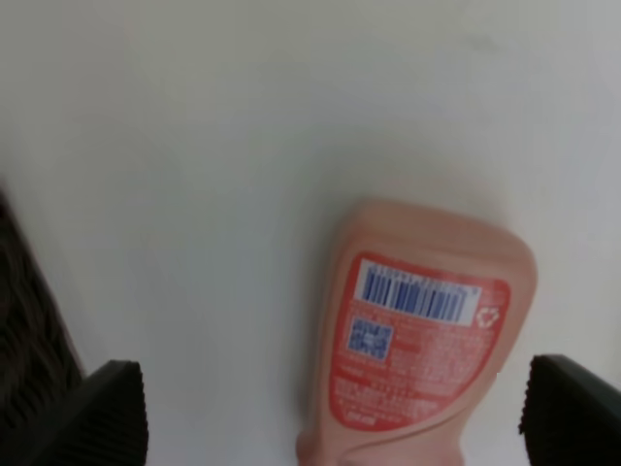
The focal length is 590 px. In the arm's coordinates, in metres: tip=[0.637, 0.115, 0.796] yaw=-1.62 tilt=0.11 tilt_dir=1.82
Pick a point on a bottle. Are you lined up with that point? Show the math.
Bottle: at (417, 340)
Going straight down, the gripper lands at: (344, 270)
Gap right in the image ~ 0.021 m
Gap up in the image ~ -0.015 m
Image right, in the arm's axes = (cos(yaw), sin(yaw)) = (cos(-1.62), sin(-1.62)) = (-0.049, -0.999)
Image up, in the arm's axes = (-sin(yaw), cos(yaw)) = (0.999, -0.049)
Move = gap right * image right + gap up * image up = 0.021 * (-0.049, -0.999) + (-0.015) * (0.999, -0.049) = (-0.016, -0.020) m
New position = tip + move = (0.637, 0.115) + (-0.016, -0.020) = (0.621, 0.095) m
Distance to move = sqrt((-0.016)**2 + (-0.020)**2) = 0.026 m
Lined up (within 0.02 m)? 0.026 >= 0.02, so no
